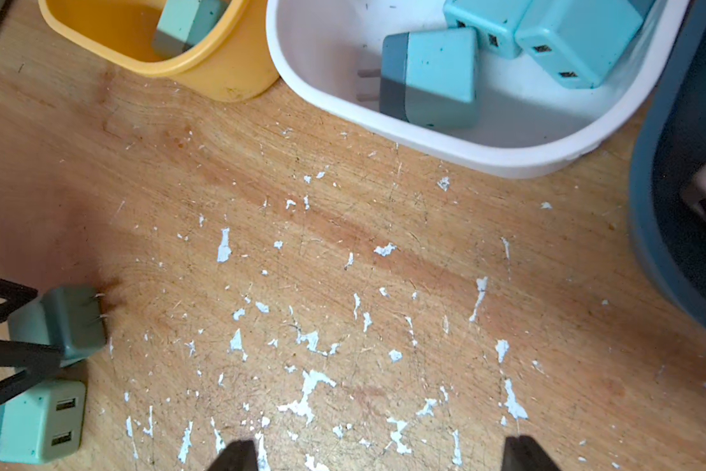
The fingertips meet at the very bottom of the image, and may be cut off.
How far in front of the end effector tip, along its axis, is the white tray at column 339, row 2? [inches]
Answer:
7.8
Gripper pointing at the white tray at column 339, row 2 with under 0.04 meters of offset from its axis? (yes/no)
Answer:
No
